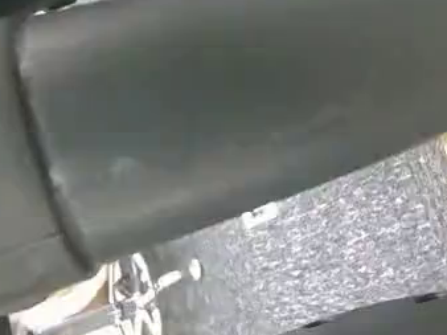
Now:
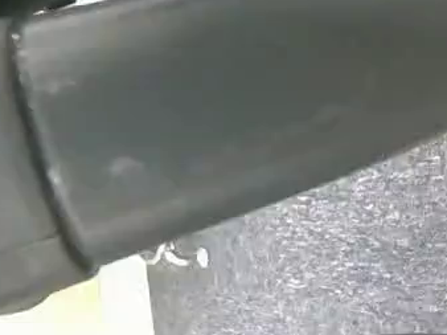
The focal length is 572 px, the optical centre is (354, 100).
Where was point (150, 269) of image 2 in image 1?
out of view
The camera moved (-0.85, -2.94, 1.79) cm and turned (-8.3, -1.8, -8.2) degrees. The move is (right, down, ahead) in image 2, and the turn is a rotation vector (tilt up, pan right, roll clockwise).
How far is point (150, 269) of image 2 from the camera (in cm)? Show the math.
Match in image 1: out of view, so can't triangulate
Depth ≈ 131.3 cm
